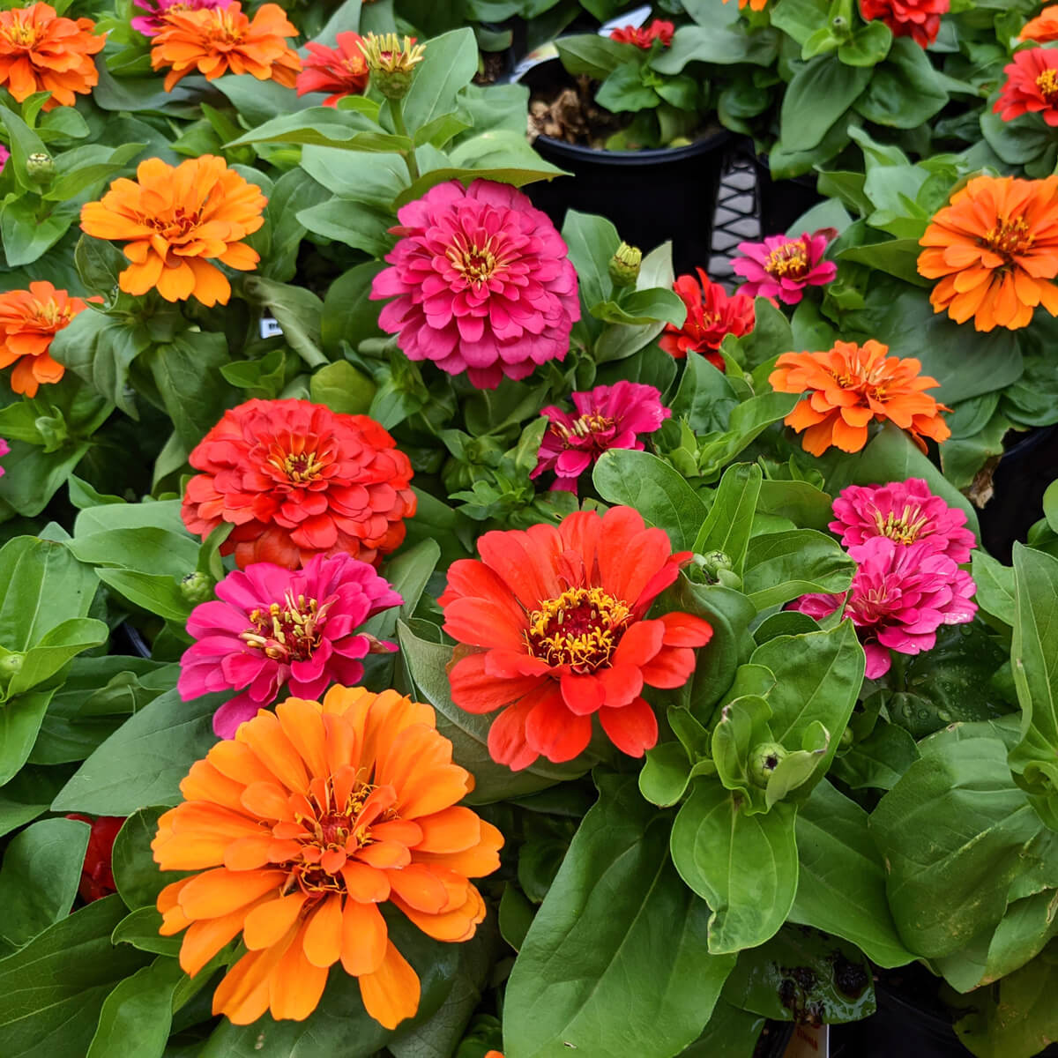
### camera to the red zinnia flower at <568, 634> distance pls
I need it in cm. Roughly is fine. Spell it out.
thirty-seven centimetres

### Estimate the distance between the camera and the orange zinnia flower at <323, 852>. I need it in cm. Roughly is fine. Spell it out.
thirty-four centimetres

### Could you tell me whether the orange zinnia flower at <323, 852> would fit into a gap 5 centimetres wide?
no

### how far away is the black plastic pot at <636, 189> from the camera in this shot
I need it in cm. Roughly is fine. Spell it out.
seventy-seven centimetres

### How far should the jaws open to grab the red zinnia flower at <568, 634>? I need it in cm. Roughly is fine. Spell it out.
seven centimetres

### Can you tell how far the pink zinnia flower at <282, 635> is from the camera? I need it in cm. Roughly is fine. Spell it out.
forty-one centimetres

